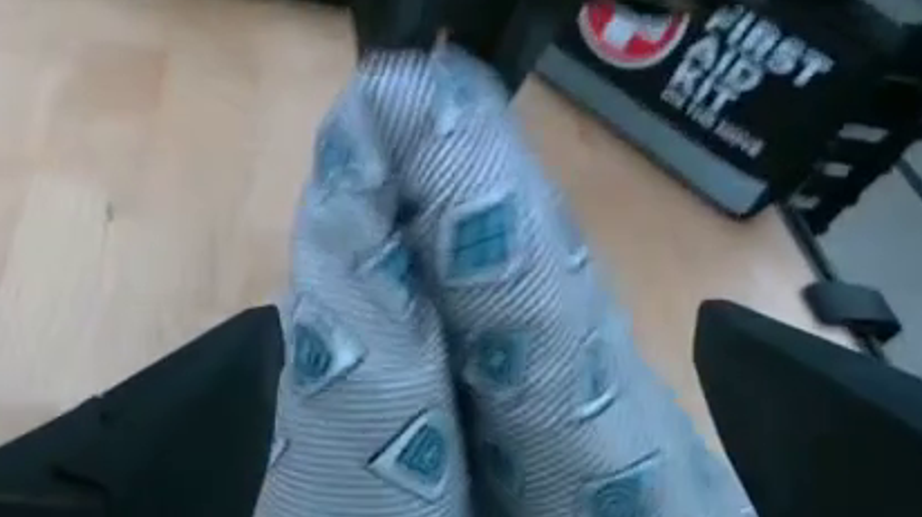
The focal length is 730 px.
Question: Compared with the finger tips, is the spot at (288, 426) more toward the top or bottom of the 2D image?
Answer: bottom

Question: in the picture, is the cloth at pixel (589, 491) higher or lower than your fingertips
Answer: lower

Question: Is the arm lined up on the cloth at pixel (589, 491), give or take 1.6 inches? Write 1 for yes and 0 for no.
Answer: 0

